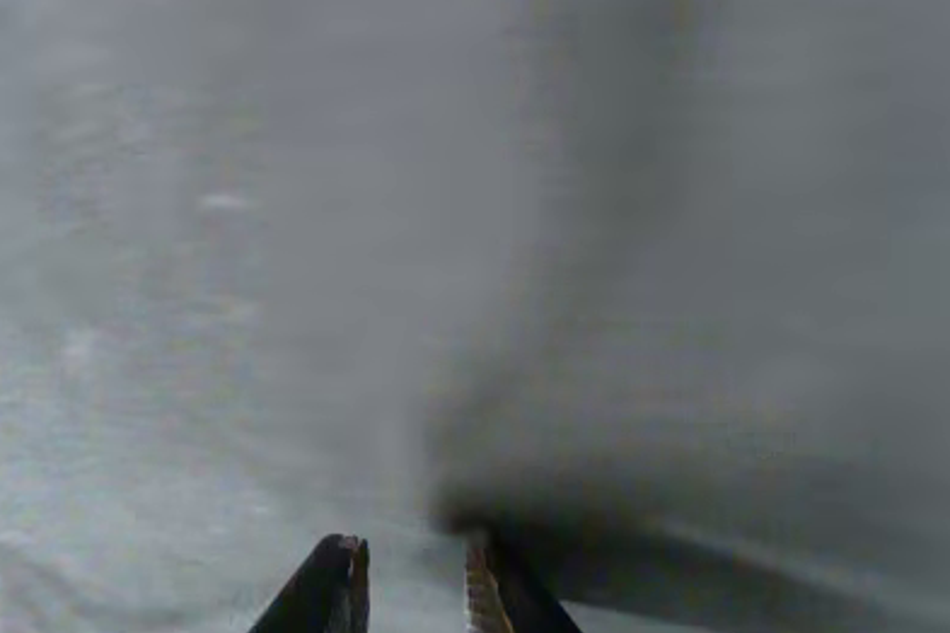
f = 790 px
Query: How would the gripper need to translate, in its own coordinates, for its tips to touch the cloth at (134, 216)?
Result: Left: 4.3 cm, then up: 3.1 cm, then forward: 4.1 cm.
